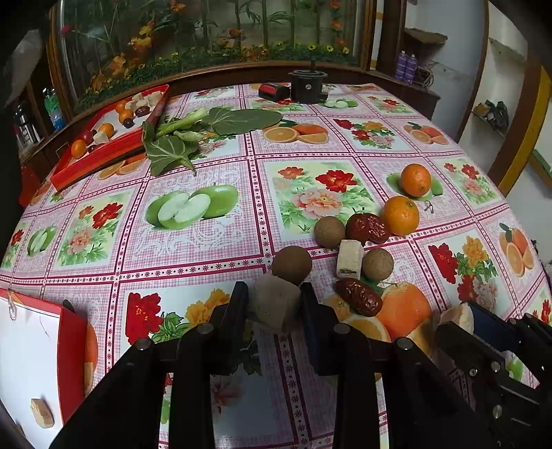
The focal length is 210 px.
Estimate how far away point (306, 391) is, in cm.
9.3
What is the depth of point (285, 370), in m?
0.10
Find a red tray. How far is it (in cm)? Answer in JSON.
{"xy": [104, 153], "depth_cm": 21.0}
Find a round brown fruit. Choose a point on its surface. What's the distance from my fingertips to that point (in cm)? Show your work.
Where the fingertips would meet: pixel (273, 289), depth ≈ 13.1 cm
Round brown fruit: pixel (292, 262), depth ≈ 12.2 cm
Forward = object depth − fingertip depth = 12.2 − 13.1 = -0.9 cm
Right of the fingertips ≈ 1.1 cm
Down from the fingertips ≈ -1.8 cm
Total distance = √(forward² + right² + down²) = √((-0.9)² + 1.1² + (-1.8)²) = 2.3 cm
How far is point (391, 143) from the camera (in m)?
0.26
